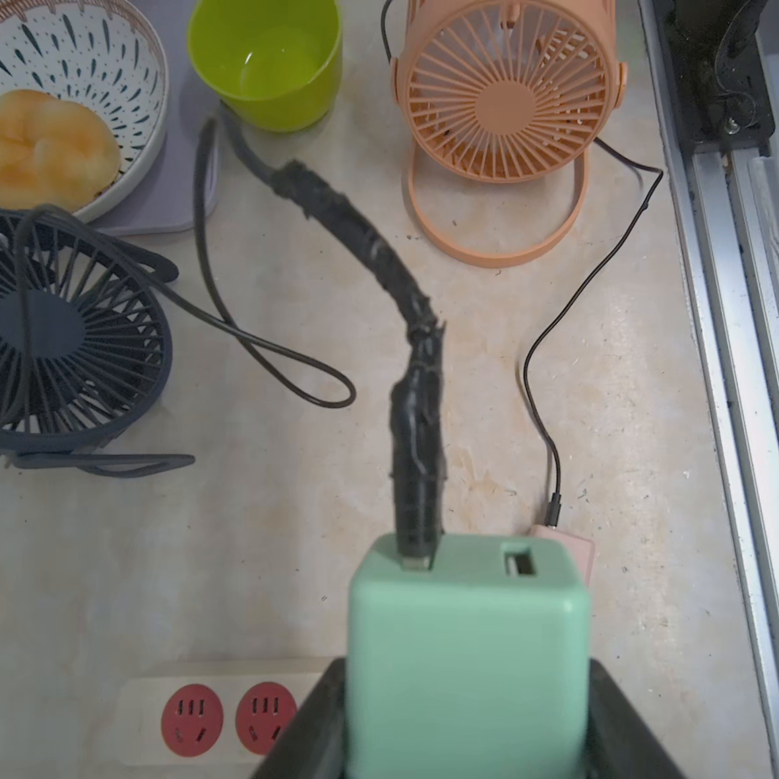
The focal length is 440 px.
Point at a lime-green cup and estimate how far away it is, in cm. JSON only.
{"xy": [266, 47], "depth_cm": 35.4}
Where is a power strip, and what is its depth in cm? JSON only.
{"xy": [231, 680], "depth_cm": 26.6}
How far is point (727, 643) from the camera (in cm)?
28.1
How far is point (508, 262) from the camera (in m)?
0.327
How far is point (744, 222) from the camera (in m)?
0.327
